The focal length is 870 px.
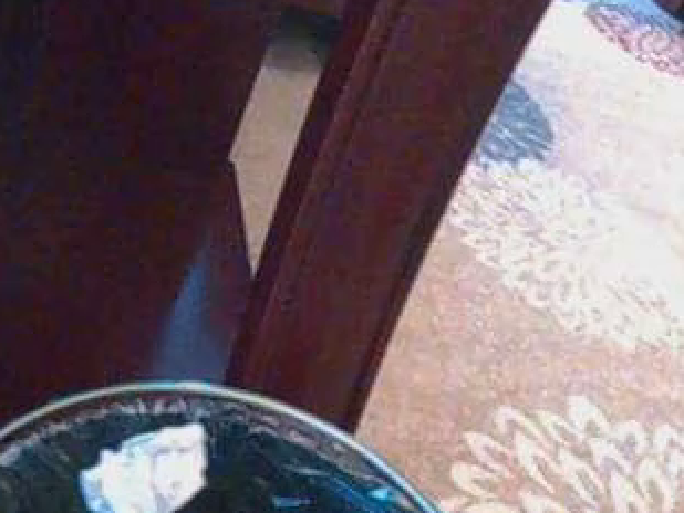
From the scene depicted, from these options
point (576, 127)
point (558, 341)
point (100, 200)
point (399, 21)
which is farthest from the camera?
point (576, 127)

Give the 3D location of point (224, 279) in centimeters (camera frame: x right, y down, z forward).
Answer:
(-9.6, 1.9, 69.7)

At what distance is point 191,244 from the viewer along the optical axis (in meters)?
0.711

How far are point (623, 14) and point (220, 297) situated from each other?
1434 millimetres

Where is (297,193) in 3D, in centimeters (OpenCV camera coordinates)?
(-2.0, -2.7, 38.7)

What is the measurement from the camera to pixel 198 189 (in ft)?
2.518

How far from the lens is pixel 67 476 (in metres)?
0.326

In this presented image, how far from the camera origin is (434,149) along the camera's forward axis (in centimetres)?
38.0

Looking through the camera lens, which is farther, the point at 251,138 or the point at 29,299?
the point at 251,138

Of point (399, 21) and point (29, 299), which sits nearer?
point (399, 21)

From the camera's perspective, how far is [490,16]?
0.348 meters

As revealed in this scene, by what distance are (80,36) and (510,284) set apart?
52.5cm

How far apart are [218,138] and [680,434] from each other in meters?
0.541

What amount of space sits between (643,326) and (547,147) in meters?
0.344

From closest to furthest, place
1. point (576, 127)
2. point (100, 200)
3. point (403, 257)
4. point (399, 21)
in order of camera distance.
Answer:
point (399, 21)
point (403, 257)
point (100, 200)
point (576, 127)

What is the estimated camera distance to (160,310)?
25.32 inches

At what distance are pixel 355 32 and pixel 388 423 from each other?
1.495 feet

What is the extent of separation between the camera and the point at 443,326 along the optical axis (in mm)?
874

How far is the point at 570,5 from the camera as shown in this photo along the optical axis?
5.810 feet

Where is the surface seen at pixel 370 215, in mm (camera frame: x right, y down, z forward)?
(12, -18, 392)

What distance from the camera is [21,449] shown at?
0.299 m

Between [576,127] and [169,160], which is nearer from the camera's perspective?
[169,160]

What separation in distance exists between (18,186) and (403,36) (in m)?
0.435
